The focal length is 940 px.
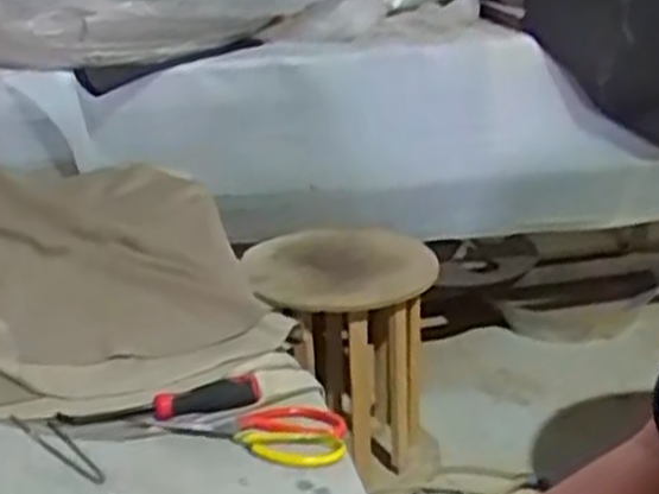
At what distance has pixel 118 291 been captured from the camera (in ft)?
3.523

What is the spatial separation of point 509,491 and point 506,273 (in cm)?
45.8

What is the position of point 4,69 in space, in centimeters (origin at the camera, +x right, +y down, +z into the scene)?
(-51.0, -27.9, 146.3)

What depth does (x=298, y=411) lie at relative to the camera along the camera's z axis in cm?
90.7

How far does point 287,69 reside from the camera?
1515 mm

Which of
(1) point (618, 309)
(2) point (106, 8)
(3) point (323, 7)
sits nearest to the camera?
(2) point (106, 8)

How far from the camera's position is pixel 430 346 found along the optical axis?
6.090 feet

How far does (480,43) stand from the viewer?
5.167 ft

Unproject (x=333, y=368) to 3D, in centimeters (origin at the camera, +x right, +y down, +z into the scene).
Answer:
(0.7, 23.1, 179.0)

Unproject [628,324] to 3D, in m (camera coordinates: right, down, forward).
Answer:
(0.607, 0.159, 1.964)

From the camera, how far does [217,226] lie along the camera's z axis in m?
1.362

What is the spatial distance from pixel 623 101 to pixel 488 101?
217mm

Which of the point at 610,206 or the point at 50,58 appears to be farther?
the point at 610,206

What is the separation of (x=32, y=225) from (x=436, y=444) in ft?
2.470

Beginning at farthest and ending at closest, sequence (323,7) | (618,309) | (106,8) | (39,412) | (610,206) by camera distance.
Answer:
(618,309) > (610,206) > (323,7) > (106,8) > (39,412)

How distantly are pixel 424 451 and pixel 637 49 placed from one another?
0.749m

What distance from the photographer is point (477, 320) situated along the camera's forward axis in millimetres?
1962

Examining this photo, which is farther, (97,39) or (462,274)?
(462,274)

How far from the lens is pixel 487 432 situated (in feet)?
5.415

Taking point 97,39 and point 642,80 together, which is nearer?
point 97,39

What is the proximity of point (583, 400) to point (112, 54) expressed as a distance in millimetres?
1054

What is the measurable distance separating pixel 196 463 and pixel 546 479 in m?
0.879

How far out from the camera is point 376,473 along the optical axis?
1.544m
